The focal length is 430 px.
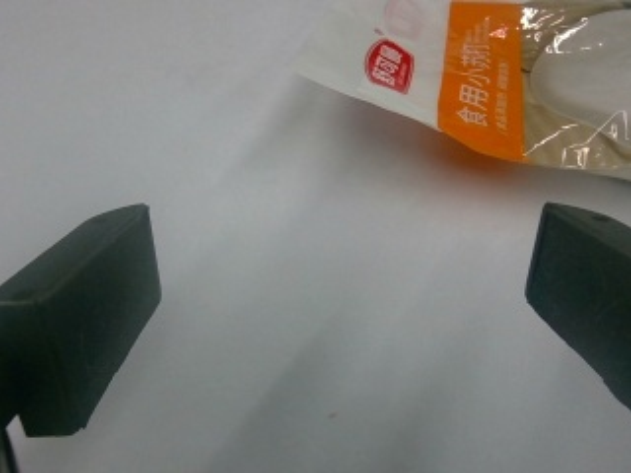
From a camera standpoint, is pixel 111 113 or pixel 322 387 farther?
pixel 111 113

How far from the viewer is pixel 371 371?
130 mm

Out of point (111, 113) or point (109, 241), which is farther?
point (111, 113)

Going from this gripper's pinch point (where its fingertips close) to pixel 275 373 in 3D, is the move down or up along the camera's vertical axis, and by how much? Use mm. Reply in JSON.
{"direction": "down", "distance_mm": 35}

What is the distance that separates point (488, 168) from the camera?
0.604 feet

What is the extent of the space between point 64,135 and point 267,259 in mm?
125

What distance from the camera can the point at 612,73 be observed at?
185mm

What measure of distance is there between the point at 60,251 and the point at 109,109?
0.165 meters

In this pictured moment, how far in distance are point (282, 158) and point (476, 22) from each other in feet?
0.463

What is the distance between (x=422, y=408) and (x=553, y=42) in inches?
7.42

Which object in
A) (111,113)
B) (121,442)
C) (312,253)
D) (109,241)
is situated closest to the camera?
(109,241)

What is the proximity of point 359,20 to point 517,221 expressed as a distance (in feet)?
0.413

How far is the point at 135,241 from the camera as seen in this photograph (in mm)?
85

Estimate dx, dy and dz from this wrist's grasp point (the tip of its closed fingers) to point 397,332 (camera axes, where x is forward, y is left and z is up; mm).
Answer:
(26, -16, -24)

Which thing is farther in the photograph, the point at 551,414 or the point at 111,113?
the point at 111,113

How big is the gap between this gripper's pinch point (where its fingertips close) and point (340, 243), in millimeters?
48

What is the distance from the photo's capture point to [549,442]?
117mm

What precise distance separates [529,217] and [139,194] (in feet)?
0.518

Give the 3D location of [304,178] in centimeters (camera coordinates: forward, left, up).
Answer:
(18.2, 0.5, 2.5)

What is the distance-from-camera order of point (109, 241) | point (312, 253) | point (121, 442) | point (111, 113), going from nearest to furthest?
point (109, 241)
point (121, 442)
point (312, 253)
point (111, 113)

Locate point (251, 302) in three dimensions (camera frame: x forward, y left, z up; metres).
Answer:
(0.145, 0.022, -0.023)

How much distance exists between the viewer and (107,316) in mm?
76

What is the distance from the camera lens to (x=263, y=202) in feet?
0.570

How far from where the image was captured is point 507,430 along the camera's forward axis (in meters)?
0.119

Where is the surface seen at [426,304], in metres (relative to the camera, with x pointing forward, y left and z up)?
(0.144, -0.038, -0.023)

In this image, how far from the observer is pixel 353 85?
176mm

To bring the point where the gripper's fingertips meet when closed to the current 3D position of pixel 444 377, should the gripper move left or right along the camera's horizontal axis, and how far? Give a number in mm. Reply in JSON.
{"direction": "right", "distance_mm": 29}
